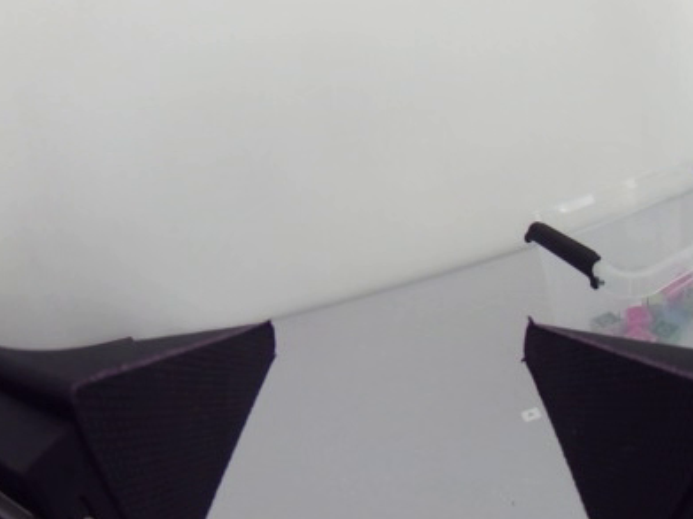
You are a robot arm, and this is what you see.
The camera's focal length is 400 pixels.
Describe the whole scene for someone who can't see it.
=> Two dark, textured gripper fingers reach in from the lower left and lower right over a plain grey surface. Behind it is a blank, whitish backdrop. At the right edge, partly cut off, is a see-through bin with a black handle and some pink and teal pieces inside.
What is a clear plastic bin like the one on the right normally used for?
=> It is normally used for storing and carrying small items.
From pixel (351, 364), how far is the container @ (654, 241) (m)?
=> 0.433 meters.
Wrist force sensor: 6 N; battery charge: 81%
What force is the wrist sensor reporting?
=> The wrist force sensor reports 6 N.
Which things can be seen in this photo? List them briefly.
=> Two dark gripper fingers, a clear plastic bin with a black handle, small colorful pieces, a grey surface, a white wall-like surface
